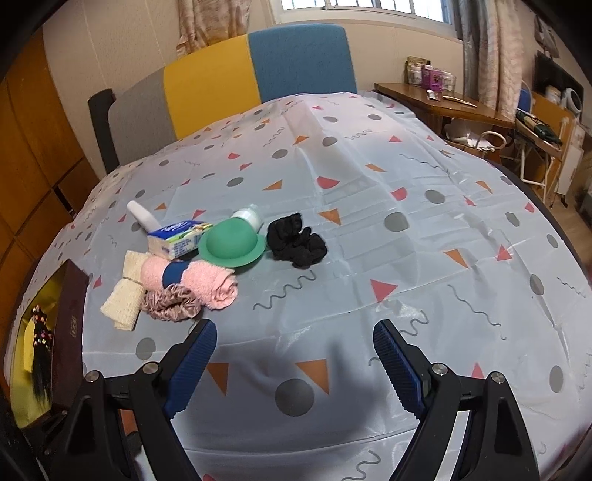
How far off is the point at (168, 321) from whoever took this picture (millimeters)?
217 millimeters
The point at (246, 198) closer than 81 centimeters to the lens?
Yes
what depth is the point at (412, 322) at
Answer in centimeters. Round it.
18 centimeters
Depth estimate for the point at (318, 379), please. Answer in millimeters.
162 millimeters
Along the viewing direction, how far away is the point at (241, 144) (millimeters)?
481 millimeters
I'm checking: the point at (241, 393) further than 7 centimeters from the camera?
Yes
